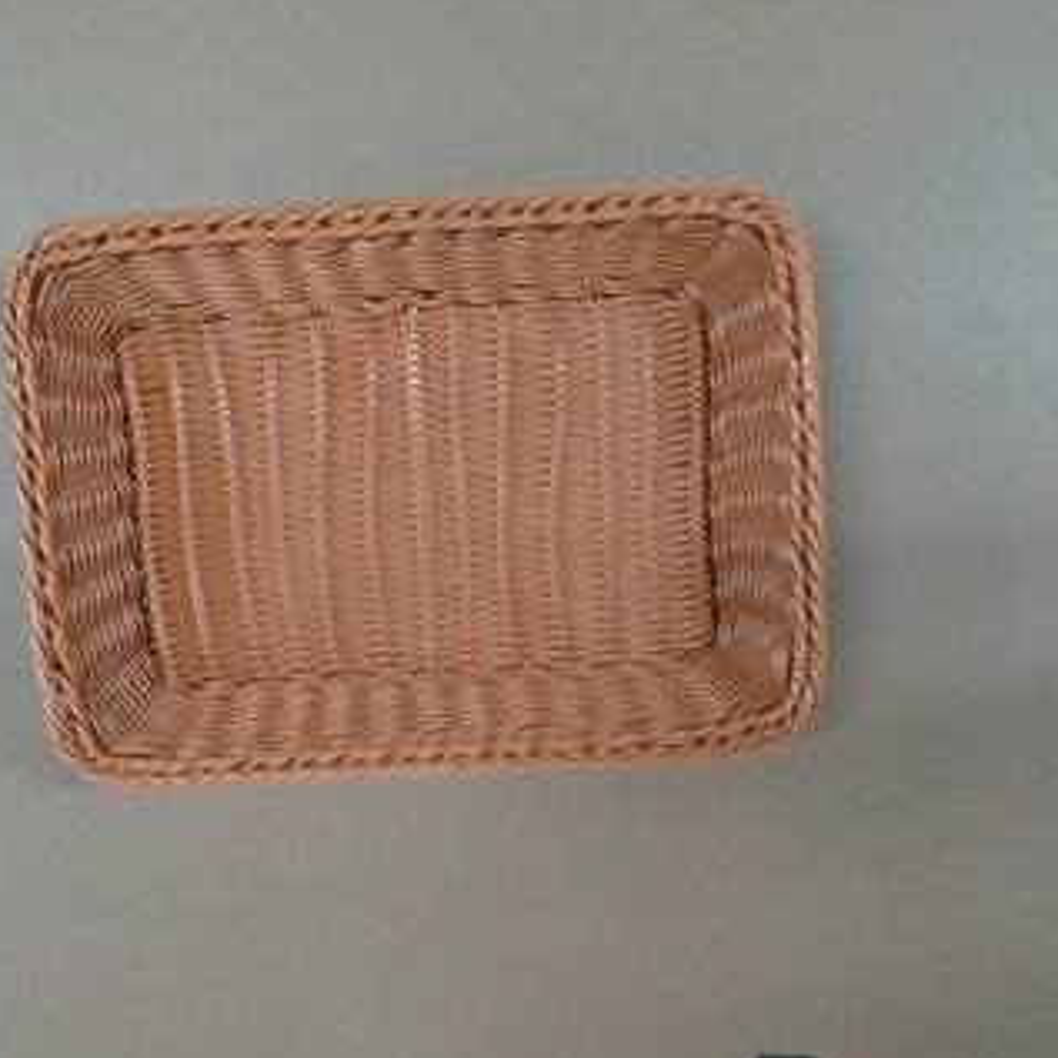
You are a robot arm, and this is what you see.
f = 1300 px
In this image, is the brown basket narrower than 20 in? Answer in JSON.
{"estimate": true}
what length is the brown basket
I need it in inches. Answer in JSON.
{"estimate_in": 14}
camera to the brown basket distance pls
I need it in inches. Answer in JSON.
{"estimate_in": 24}
